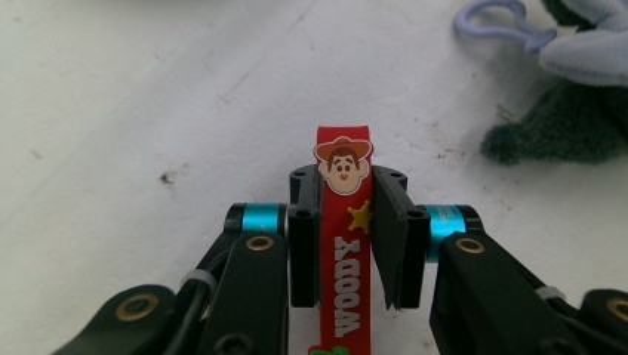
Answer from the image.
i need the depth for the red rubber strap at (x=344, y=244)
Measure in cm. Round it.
Approx. 9 cm

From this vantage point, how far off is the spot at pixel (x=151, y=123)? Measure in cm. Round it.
Approx. 14 cm

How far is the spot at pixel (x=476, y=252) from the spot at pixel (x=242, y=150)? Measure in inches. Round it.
Approx. 4 in

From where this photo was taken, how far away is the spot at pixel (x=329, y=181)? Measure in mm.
Approx. 85 mm

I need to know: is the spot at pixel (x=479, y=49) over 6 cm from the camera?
Yep

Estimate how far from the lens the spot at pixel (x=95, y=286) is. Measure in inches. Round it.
Approx. 5 in

